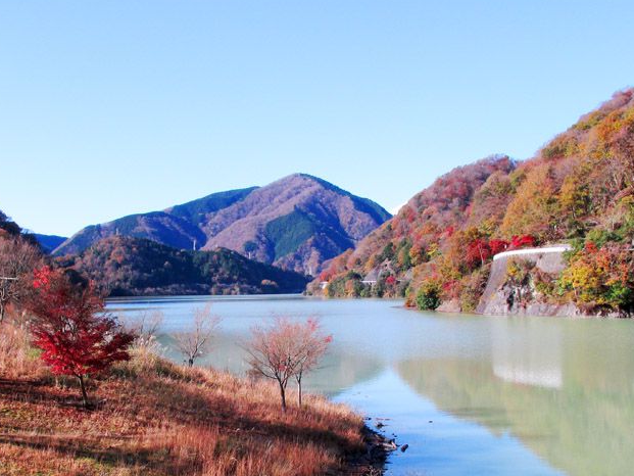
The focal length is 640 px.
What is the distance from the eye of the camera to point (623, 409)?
16.5 metres

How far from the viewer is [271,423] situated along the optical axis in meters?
12.8

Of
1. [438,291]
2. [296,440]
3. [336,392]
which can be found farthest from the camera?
[438,291]

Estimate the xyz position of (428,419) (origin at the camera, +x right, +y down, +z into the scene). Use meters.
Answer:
(2.79, 4.56, 16.11)

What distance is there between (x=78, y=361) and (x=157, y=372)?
449 cm

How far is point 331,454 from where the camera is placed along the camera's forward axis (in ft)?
38.2

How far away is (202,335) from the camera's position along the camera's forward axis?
93.2ft

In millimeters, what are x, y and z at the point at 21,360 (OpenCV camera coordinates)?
(-6186, 2558, 13283)

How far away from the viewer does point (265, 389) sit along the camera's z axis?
16816 mm

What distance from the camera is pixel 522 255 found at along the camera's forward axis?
56.6 meters

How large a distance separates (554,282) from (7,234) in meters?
44.5

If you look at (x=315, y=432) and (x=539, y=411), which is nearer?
(x=315, y=432)

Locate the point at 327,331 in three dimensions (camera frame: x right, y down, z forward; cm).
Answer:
(66, 606, 4158)

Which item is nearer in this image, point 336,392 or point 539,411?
point 539,411

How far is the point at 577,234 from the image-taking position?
2150 inches

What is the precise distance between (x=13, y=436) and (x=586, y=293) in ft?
148

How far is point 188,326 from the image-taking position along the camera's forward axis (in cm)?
4387

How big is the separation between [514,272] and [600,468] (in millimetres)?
46211

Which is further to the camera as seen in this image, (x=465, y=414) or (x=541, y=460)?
(x=465, y=414)

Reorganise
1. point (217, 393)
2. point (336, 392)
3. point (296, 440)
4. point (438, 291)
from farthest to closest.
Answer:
1. point (438, 291)
2. point (336, 392)
3. point (217, 393)
4. point (296, 440)

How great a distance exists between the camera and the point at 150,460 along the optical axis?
9507mm

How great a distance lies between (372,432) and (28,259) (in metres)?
23.6

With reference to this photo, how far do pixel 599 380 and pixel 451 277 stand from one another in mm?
49324
